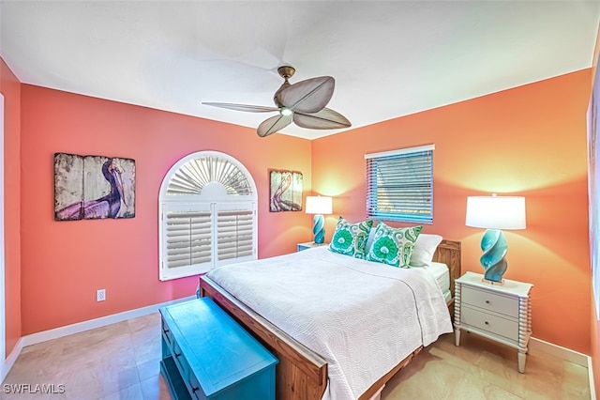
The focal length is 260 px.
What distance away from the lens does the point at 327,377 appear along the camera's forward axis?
134 centimetres

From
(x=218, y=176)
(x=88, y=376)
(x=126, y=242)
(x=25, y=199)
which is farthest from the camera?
(x=218, y=176)

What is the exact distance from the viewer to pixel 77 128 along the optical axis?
2.66 m

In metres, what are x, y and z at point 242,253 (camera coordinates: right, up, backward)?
(-0.85, -0.79, -3.82)

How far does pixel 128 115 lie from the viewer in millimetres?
2947

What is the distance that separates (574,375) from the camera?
2033 millimetres

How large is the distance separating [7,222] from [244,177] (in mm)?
2411

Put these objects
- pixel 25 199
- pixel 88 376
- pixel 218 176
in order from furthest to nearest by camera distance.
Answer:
pixel 218 176
pixel 25 199
pixel 88 376

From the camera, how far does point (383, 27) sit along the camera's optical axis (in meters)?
1.63

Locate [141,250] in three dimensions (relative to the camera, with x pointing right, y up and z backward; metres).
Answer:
(-1.87, -0.59, -3.05)

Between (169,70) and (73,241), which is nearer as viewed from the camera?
(169,70)

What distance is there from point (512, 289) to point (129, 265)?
3.82 meters

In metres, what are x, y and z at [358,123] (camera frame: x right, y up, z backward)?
(0.84, 1.09, -3.72)

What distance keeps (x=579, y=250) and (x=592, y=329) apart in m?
0.60

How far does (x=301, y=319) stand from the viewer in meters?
1.55

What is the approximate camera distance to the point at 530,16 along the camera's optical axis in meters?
1.52

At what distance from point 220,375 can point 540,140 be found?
10.2ft

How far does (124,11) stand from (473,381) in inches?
135

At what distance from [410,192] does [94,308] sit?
389 cm

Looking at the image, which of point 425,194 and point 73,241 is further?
point 425,194

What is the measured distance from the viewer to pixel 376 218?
3.70m

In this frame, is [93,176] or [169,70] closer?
[169,70]

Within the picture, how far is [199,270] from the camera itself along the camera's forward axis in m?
3.44
